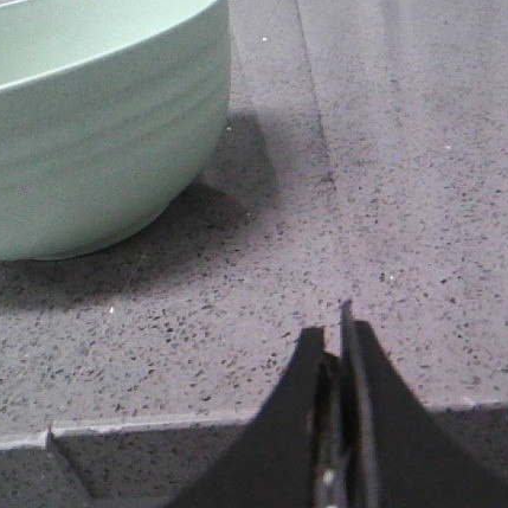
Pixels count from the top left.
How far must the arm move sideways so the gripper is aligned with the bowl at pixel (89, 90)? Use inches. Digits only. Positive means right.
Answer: -3.4
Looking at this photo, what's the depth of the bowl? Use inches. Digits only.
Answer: 8.0
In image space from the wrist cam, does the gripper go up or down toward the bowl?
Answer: up
